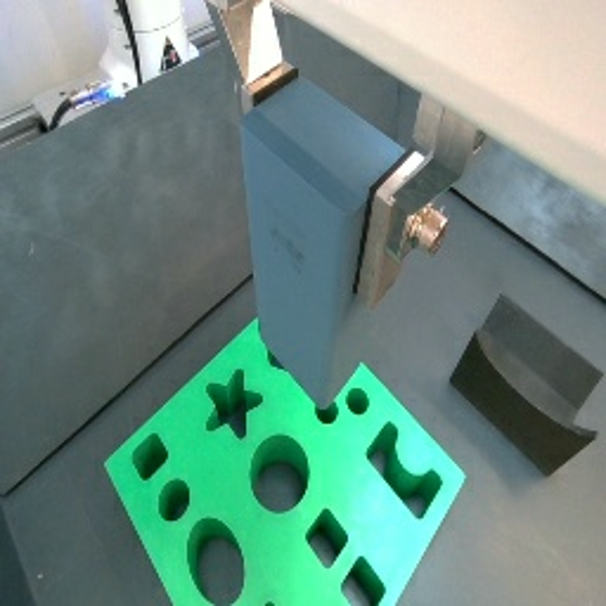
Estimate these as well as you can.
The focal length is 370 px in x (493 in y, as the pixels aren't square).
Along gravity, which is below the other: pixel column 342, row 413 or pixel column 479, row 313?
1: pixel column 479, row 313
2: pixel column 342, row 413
1
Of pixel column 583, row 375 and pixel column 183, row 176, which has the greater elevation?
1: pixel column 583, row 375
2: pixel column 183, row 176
2
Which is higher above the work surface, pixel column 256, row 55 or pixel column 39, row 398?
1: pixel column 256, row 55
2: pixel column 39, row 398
1
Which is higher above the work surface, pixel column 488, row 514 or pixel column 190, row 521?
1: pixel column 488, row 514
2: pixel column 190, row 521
2
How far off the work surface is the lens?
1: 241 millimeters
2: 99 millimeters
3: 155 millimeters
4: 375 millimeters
4
